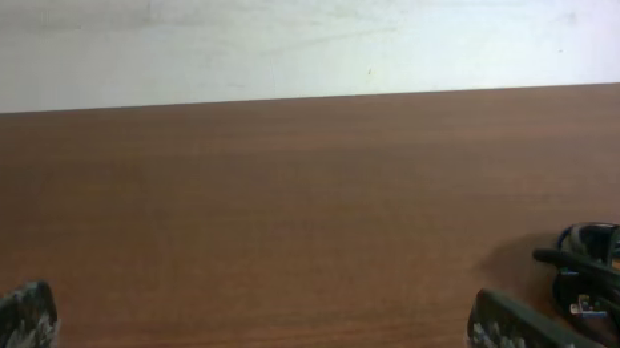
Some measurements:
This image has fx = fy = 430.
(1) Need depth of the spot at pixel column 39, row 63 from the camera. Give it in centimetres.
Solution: Close to 56.2 centimetres.
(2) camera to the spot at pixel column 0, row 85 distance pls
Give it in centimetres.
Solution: 57.4 centimetres from the camera.
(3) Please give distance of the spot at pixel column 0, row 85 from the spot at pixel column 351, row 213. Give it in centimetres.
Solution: roughly 53.5 centimetres
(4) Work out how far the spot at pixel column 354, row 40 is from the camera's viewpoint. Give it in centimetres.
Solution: The spot at pixel column 354, row 40 sits about 58.8 centimetres away.
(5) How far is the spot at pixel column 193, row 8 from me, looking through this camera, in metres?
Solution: The camera is 0.545 metres from the spot at pixel column 193, row 8.
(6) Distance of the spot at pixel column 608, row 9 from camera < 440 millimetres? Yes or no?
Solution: no
